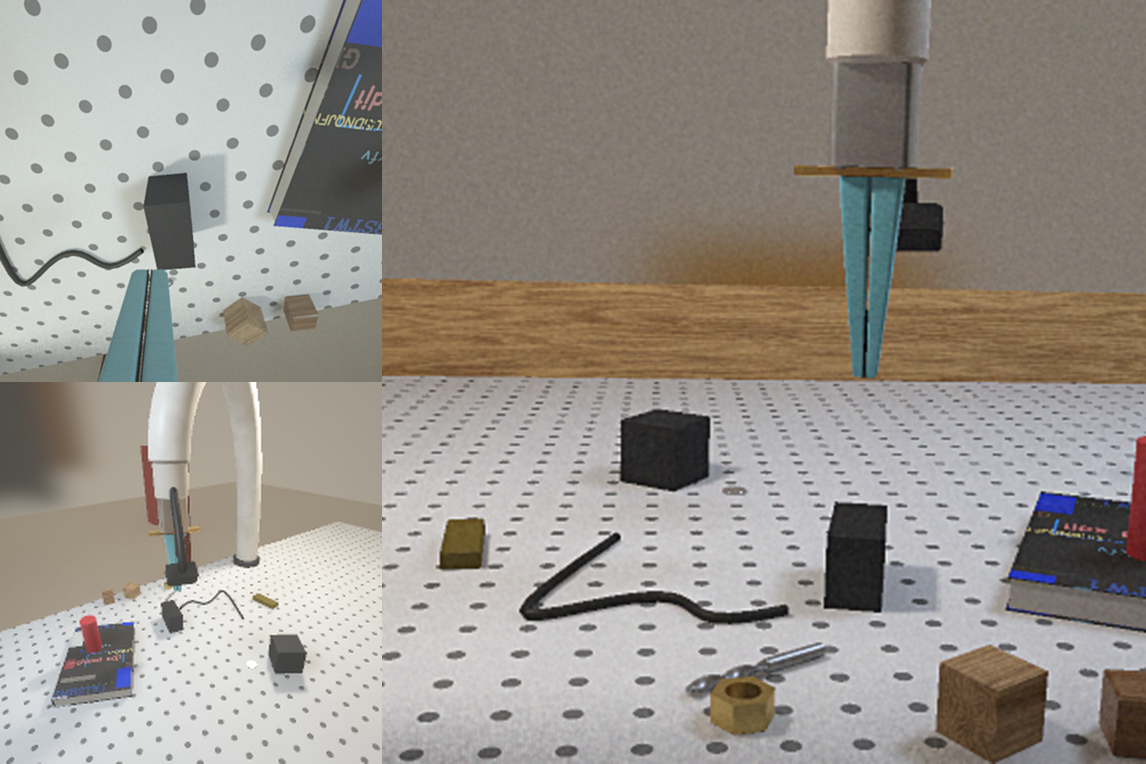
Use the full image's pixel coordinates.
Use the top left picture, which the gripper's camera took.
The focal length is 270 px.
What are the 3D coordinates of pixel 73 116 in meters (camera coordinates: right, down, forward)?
(-0.087, -0.055, 0.195)

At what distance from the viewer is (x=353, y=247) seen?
0.28 metres

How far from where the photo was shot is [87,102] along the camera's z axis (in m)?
0.19

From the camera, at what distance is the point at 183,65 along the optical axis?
18.0 centimetres

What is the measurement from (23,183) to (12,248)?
8.3 cm

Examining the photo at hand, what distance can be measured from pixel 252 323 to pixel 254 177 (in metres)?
0.17

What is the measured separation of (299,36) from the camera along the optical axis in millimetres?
175

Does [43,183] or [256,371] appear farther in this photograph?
[256,371]

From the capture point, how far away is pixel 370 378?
2089mm

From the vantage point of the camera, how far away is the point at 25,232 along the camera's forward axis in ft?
0.82

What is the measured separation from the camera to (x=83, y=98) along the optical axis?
0.617 ft

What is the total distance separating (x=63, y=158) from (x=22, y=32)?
8.6 cm

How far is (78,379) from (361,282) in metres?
2.29

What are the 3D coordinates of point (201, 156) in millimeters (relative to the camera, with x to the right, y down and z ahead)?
(8, -27, 218)

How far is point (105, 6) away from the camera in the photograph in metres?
0.16
